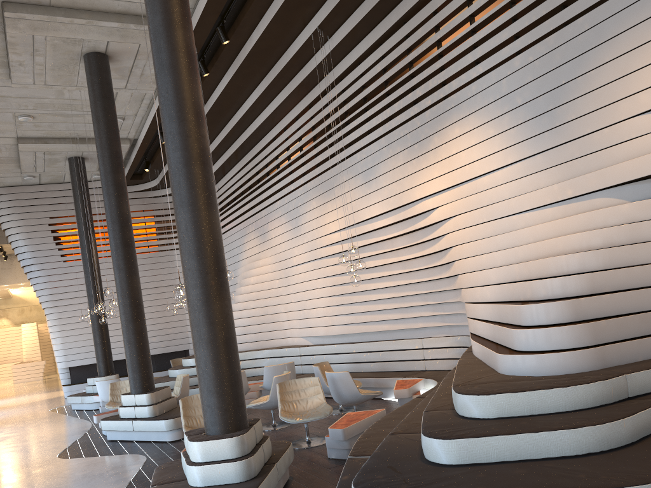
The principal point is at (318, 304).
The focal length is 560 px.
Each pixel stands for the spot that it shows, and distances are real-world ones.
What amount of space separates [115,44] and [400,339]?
6.39m

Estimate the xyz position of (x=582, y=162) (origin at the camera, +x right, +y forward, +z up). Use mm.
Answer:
(2473, 5258, 1329)

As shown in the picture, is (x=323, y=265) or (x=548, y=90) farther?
(x=323, y=265)

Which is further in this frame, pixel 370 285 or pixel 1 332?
pixel 1 332

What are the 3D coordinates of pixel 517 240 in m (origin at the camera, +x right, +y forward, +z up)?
(2.09, 5.92, 0.68)

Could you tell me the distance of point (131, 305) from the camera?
8608mm

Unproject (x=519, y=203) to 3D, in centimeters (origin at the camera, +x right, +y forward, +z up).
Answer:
(213, 593, 108)

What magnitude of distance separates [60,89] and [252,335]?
5.93 metres

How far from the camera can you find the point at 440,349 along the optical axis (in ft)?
28.9

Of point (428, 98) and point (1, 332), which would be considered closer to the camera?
point (428, 98)

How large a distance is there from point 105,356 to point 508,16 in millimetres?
11203

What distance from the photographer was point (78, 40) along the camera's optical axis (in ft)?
26.9

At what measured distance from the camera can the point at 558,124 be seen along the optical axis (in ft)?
17.8

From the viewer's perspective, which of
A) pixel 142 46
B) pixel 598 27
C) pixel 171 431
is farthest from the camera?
pixel 142 46

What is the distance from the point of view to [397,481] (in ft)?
11.0

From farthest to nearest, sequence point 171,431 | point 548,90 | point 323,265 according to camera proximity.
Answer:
point 323,265 → point 171,431 → point 548,90

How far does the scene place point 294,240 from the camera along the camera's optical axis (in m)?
11.1

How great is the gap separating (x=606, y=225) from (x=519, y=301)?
1.01m

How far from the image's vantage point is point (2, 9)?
7436 millimetres

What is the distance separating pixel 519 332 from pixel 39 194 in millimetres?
15137

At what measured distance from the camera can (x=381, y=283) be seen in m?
9.15

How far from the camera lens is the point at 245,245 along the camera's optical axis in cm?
1367

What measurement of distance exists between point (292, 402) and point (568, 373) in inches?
150
